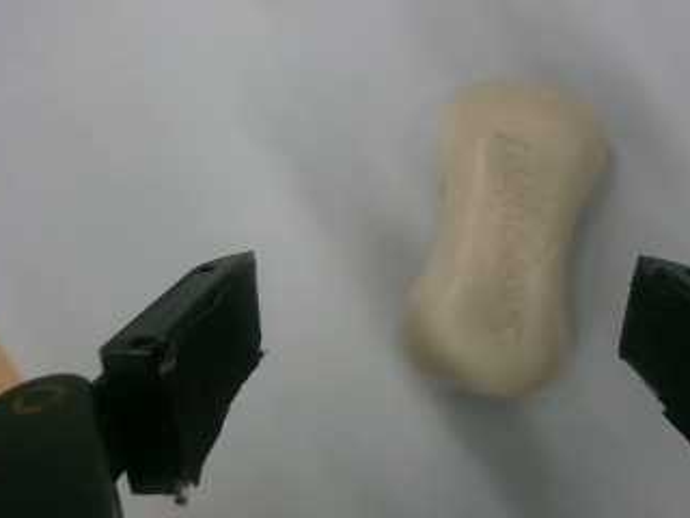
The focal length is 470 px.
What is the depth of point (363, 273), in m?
0.165
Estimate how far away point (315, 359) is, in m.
0.166
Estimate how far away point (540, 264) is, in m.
0.133
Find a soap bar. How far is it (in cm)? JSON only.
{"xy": [503, 283], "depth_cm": 13.2}
